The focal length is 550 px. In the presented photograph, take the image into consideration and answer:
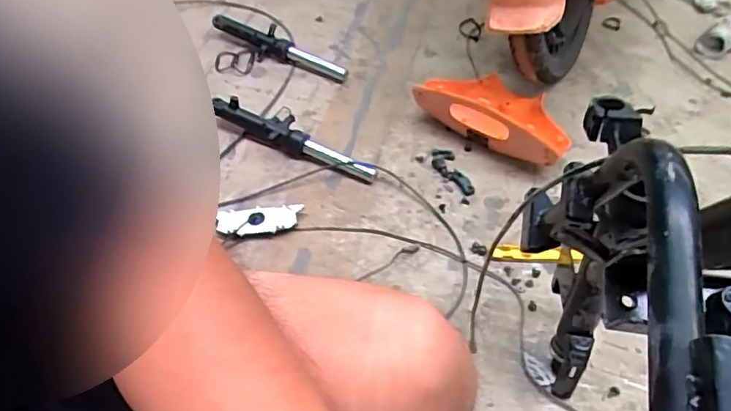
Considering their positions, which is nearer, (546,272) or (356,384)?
(356,384)

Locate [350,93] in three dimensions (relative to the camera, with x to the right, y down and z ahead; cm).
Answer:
(-2.8, -20.7, 101.5)

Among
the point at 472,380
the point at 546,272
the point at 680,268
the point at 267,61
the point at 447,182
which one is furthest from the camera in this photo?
the point at 267,61

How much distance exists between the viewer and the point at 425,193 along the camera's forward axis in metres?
0.903

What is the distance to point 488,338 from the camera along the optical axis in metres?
0.763

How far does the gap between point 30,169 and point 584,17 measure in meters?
0.989

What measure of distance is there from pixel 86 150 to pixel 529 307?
2.194 ft

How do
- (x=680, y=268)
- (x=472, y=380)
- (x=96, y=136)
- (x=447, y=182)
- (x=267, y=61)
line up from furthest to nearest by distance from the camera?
(x=267, y=61), (x=447, y=182), (x=472, y=380), (x=96, y=136), (x=680, y=268)

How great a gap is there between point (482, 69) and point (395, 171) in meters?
0.310

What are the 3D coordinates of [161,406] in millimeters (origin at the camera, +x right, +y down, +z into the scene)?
(-87, 86, 233)

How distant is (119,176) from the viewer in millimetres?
275

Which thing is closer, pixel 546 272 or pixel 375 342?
pixel 375 342

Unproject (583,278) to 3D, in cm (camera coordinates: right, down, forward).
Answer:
(23.8, 7.9, 59.8)

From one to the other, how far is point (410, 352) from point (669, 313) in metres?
0.126

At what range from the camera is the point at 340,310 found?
0.297m

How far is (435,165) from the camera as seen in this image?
935 mm

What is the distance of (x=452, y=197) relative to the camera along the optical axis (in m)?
0.901

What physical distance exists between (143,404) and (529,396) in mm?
586

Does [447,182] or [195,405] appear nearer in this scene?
[195,405]

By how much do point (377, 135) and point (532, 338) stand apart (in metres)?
0.429

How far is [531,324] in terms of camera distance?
0.772 m

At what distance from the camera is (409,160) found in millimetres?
931

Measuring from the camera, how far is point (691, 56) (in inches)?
45.00
